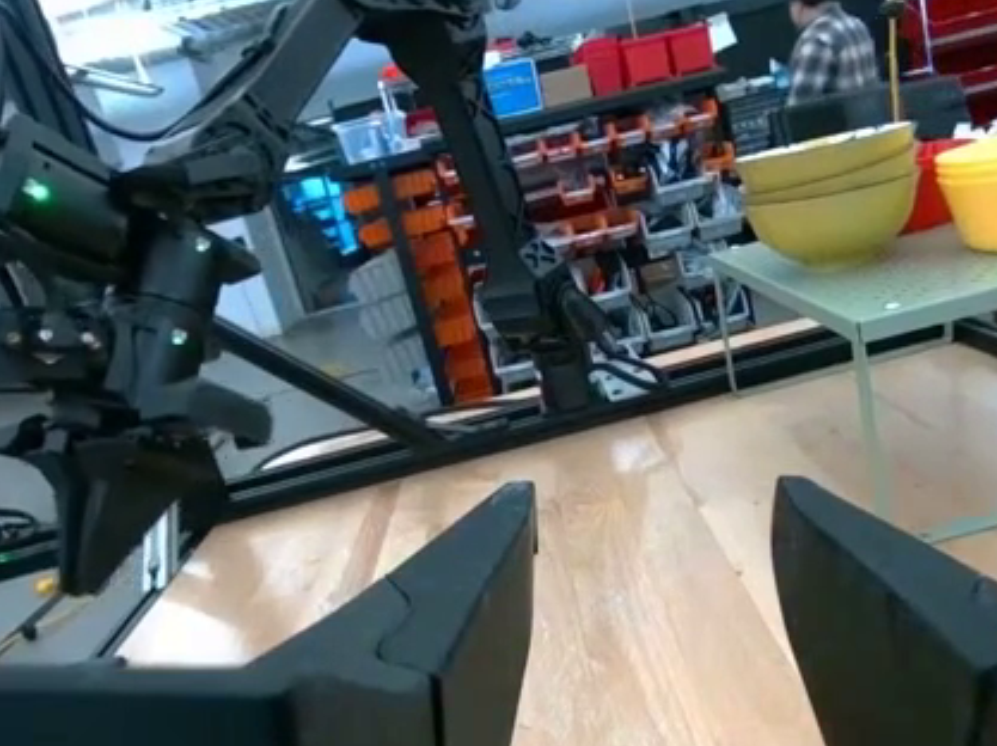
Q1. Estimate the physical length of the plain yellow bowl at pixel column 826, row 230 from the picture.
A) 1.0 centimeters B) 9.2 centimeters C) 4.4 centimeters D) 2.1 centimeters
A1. B)

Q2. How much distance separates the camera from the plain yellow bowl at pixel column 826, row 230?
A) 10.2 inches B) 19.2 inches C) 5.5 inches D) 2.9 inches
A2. B)

